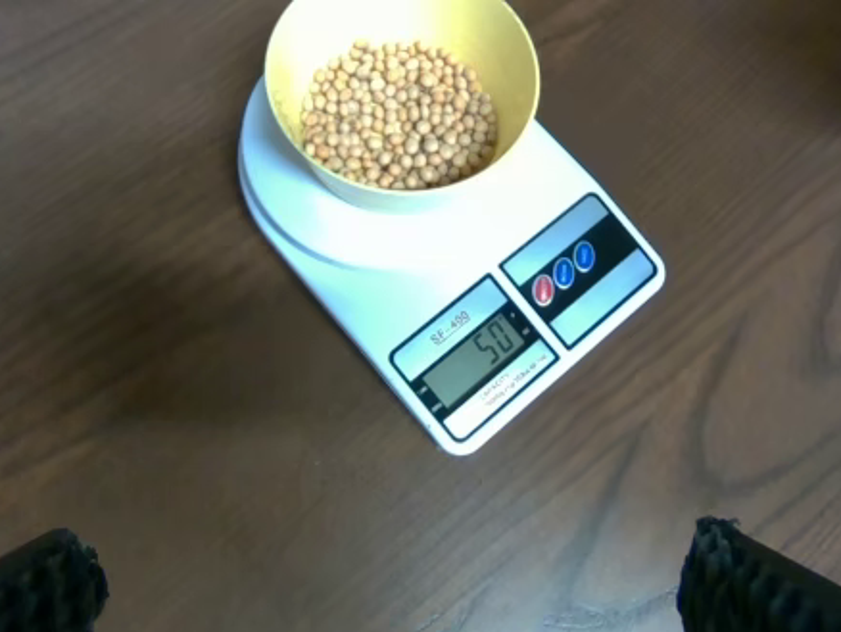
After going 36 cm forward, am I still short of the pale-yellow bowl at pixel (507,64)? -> no
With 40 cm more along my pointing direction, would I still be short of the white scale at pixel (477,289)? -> no
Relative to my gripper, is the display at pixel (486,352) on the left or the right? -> right
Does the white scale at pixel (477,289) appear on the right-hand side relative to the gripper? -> yes
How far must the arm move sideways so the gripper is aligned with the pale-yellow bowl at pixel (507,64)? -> right by 5.3 cm
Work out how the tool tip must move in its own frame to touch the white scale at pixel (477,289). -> right by 4.1 cm, down by 3.9 cm, forward by 22.0 cm
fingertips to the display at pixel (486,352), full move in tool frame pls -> right by 4.5 cm, down by 6.5 cm, forward by 20.2 cm
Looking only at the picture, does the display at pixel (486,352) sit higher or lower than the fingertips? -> higher
